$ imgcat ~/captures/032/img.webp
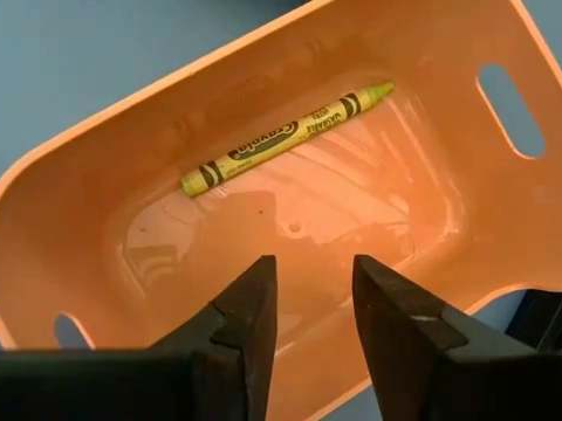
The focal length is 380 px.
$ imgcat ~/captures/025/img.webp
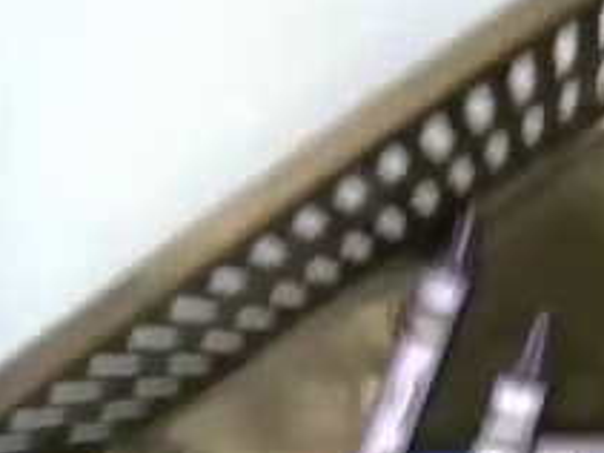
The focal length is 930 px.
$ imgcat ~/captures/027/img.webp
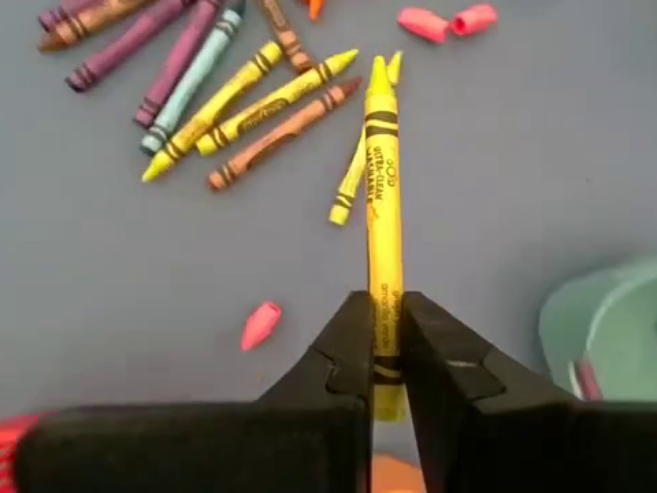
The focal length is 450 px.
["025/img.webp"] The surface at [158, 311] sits 12 centimeters from the camera.
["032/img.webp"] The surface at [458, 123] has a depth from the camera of 14 centimeters.
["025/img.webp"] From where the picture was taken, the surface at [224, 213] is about 12 centimeters away.
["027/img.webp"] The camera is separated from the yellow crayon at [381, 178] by 11 centimeters.
